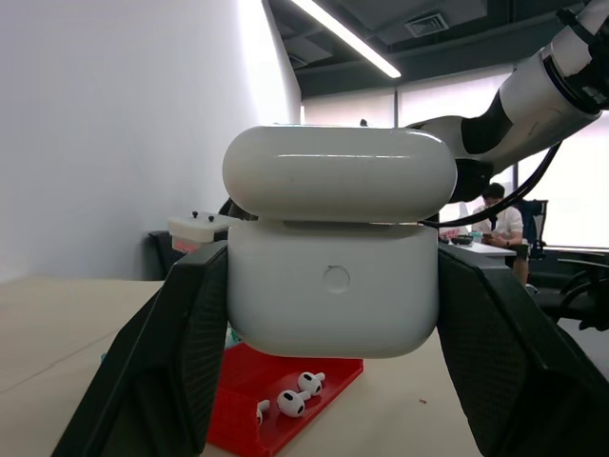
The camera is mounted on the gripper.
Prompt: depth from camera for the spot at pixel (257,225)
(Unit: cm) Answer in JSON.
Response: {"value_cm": 9.0}

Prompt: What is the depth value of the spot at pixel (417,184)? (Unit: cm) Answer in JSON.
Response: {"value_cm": 7.6}

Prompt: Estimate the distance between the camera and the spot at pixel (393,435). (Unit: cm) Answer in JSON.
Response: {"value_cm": 25.8}

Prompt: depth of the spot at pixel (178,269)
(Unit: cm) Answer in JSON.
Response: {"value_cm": 7.8}

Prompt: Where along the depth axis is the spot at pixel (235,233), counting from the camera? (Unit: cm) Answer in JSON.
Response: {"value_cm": 9.1}

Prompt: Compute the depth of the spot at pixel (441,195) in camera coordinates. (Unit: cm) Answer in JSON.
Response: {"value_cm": 7.8}

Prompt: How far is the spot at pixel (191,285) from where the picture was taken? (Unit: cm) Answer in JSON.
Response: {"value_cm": 7.3}

